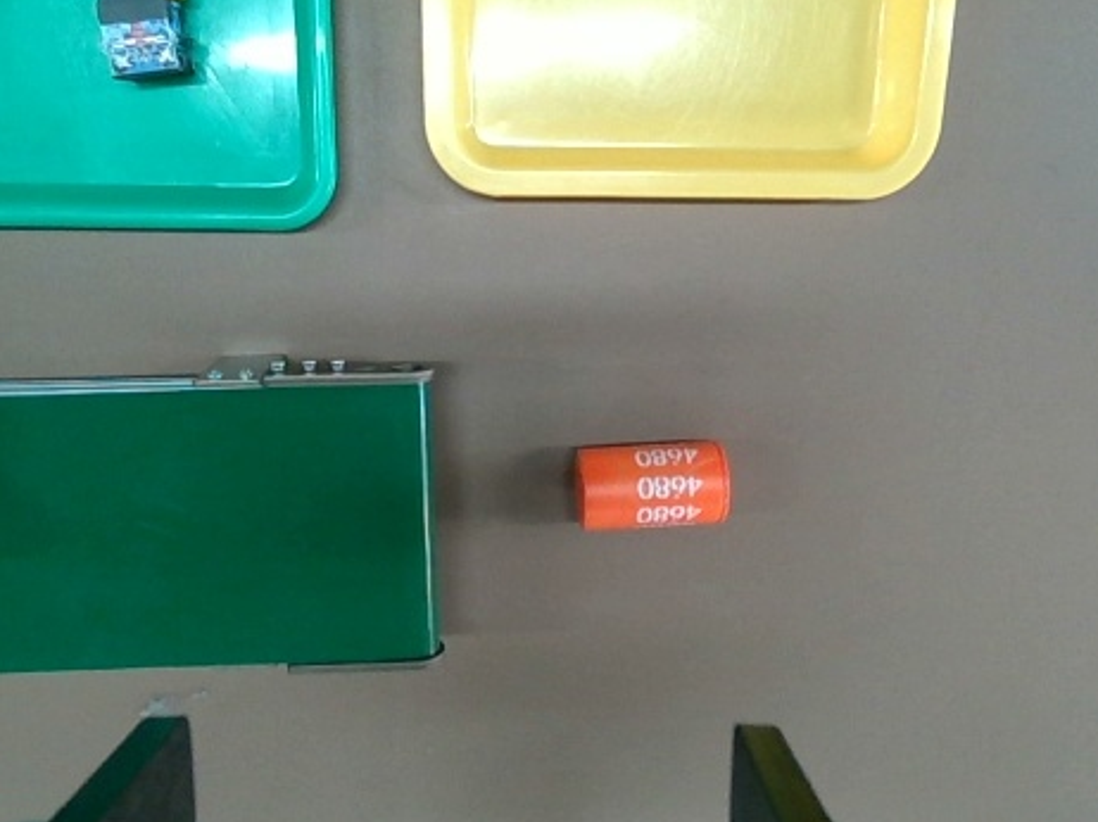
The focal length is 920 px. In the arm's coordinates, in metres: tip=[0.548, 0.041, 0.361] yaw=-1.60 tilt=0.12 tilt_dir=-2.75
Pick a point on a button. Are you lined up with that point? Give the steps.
Button: at (139, 13)
Going straight down, the gripper lands at: (472, 373)
Error right in the picture ≈ -0.154 m
Error up in the picture ≈ 0.185 m
Picture right, in the arm's axes = (cos(yaw), sin(yaw)) = (cos(-1.60), sin(-1.60)) = (-0.029, -1.000)
Picture up, in the arm's axes = (-sin(yaw), cos(yaw)) = (1.000, -0.029)
Move = error right × picture right + error up × picture up = -0.154 × (-0.029, -1.000) + 0.185 × (1.000, -0.029) = (0.189, 0.149) m
Goal = tip + move = (0.548, 0.041) + (0.189, 0.149) = (0.737, 0.190) m
Distance to move = √(0.189² + 0.149²) = 0.241 m
Lined up (within 0.02 m)? 0.241 ≥ 0.02, so no
